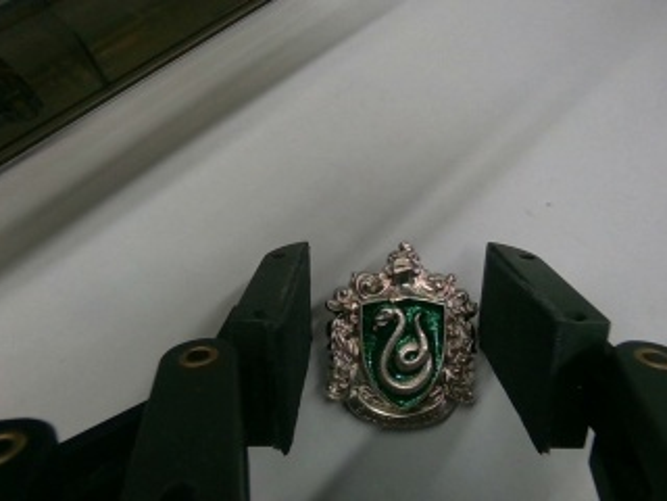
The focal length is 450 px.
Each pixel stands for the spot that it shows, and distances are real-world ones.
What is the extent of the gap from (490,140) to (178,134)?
9.7 cm

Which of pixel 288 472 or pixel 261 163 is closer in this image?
pixel 288 472

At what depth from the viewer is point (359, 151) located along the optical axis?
5.41 inches

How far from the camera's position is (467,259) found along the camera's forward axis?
0.396 feet

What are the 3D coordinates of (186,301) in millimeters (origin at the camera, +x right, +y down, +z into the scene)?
(-38, 13, 119)

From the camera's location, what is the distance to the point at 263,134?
142 mm

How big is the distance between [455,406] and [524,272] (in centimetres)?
4.0

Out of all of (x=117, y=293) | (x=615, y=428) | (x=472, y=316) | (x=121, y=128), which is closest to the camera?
(x=615, y=428)

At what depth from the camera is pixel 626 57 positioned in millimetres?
151

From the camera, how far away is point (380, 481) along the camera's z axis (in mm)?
99

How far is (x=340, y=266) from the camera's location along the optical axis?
0.399ft

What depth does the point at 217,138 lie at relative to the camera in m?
0.141

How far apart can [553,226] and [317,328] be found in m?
0.074

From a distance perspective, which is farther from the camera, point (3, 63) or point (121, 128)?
point (121, 128)

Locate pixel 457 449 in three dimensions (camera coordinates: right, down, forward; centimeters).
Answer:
(2.8, 4.5, 10.1)

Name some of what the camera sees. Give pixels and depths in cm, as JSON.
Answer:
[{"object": "little green-and-silver crest badge", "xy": [401, 337], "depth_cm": 10.1}]

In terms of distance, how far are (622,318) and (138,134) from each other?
0.148 meters

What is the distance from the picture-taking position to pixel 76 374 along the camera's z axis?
112mm
